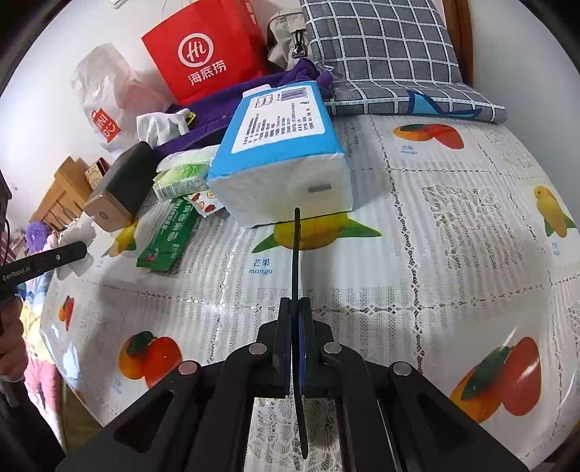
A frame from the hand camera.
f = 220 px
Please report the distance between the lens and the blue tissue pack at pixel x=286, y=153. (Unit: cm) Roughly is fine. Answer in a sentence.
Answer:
I'd say 12 centimeters.
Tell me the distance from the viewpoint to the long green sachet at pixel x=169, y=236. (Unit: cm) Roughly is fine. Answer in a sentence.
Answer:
I'd estimate 19 centimeters.
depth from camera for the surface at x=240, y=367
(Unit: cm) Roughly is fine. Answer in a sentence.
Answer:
I'd say 6 centimeters.
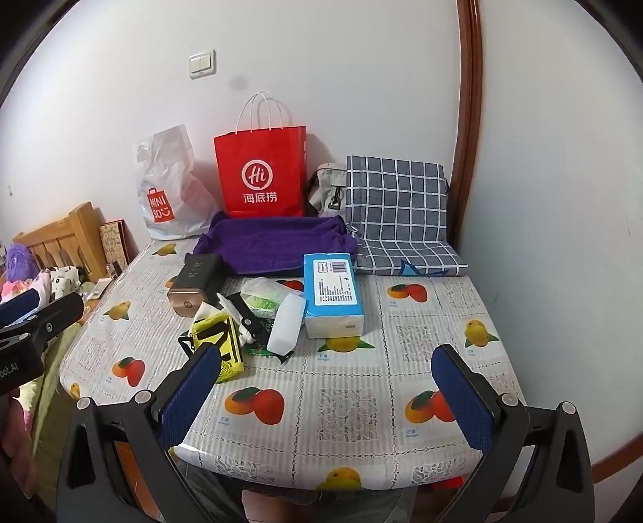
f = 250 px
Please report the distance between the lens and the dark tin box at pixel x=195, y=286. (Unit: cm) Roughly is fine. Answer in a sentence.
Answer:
I'd say 39 centimeters.
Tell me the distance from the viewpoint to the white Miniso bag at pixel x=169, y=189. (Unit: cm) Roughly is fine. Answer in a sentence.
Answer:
I'd estimate 52 centimeters.
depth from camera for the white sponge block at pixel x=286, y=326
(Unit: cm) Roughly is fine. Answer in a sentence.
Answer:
I'd say 34 centimeters.
